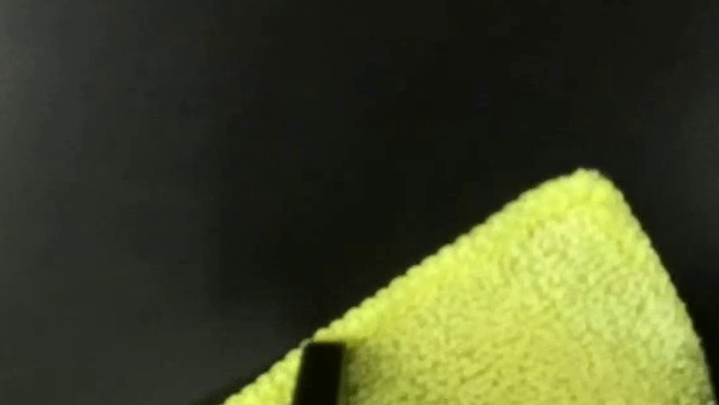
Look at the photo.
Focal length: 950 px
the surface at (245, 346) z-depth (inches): 6.5
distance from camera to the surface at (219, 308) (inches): 6.5
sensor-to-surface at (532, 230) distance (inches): 6.0
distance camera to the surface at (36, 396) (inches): 6.7
